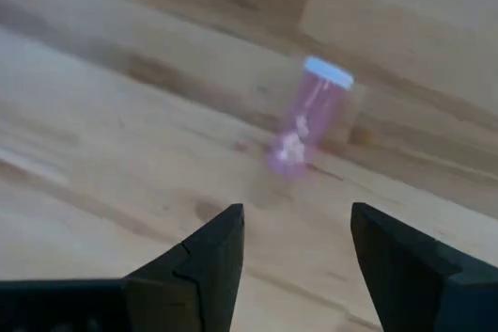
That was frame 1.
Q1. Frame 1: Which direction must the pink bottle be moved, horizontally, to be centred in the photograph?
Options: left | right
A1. left

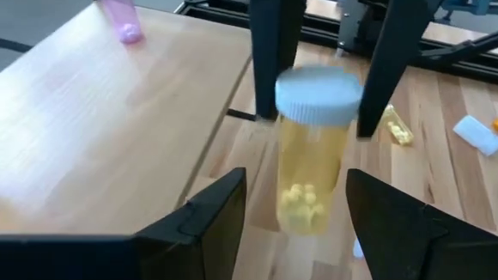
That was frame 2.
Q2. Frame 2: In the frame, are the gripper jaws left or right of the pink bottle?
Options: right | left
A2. right

